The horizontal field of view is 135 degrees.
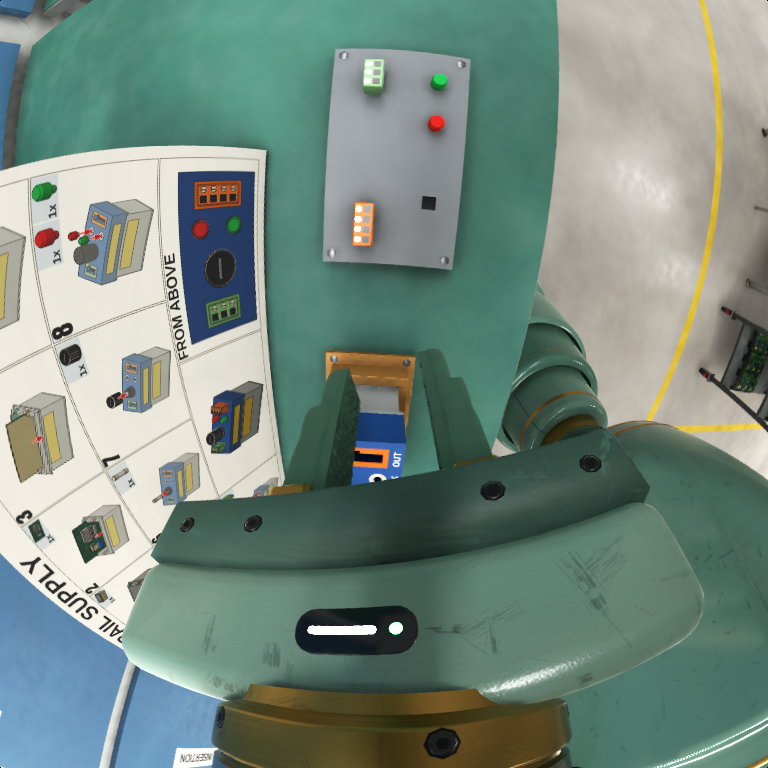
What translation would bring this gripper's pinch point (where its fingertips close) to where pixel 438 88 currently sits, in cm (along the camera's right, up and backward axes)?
(3.8, 21.5, -1.7)

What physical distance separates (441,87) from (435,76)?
0.01 metres

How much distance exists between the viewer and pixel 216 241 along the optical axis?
8.15 inches

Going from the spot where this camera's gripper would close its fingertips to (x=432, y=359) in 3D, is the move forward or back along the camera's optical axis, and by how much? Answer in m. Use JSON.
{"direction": "back", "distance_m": 0.019}

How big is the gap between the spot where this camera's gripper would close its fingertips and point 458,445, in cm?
7.1

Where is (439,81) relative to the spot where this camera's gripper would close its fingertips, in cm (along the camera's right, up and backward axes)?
(3.8, 21.5, -0.9)

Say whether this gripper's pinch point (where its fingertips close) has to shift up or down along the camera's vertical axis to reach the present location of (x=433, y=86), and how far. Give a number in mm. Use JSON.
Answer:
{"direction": "up", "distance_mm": 217}

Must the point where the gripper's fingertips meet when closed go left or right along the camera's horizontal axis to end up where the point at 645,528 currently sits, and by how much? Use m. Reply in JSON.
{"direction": "right", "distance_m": 0.041}

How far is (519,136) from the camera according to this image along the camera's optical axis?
20.1 centimetres

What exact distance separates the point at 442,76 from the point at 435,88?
0.040ft

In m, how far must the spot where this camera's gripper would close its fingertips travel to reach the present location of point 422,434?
0.21

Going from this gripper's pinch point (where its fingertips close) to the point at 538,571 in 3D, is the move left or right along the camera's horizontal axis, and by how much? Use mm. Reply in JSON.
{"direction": "right", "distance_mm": 21}

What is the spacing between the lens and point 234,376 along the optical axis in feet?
0.89

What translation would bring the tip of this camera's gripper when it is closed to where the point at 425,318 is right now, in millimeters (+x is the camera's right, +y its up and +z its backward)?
(35, 56, -135)

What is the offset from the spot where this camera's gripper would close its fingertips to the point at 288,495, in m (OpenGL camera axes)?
(-0.024, -0.028, 0.084)

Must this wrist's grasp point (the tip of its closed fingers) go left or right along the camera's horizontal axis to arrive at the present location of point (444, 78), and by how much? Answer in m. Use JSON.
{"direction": "right", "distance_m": 0.042}

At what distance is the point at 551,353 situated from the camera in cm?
53.7

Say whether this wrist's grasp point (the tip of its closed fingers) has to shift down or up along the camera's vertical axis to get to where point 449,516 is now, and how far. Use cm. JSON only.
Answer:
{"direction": "down", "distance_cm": 2.7}

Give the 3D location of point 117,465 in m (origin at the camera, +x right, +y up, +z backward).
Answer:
(-0.199, -0.061, -0.182)
